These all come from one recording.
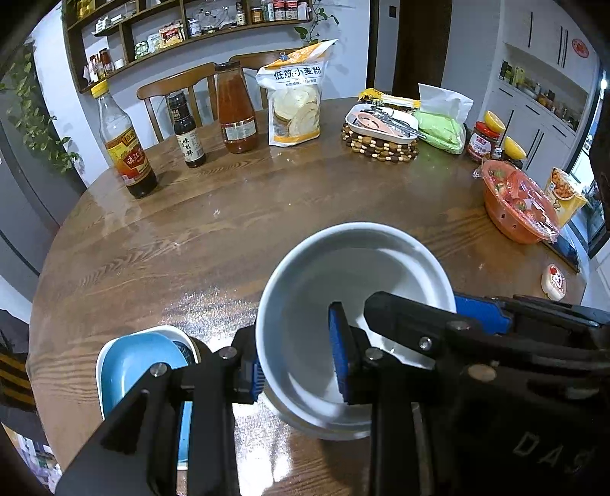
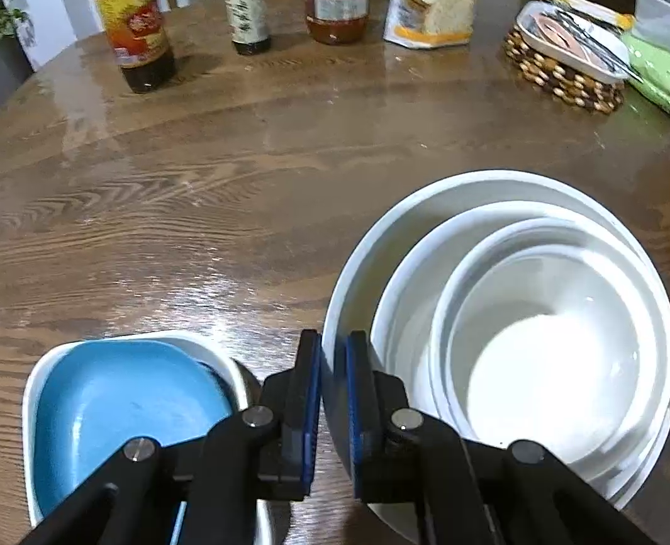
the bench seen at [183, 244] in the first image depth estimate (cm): 29.1
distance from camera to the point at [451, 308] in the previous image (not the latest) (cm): 8.4
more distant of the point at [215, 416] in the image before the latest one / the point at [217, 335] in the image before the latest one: point at [217, 335] in the image before the latest one
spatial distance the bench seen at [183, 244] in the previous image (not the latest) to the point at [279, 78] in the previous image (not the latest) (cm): 32.2
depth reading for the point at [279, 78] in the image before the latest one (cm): 33.1
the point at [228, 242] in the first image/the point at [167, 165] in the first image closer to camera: point at [228, 242] in the first image
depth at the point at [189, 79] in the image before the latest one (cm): 80.4
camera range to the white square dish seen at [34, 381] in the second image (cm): 17.2
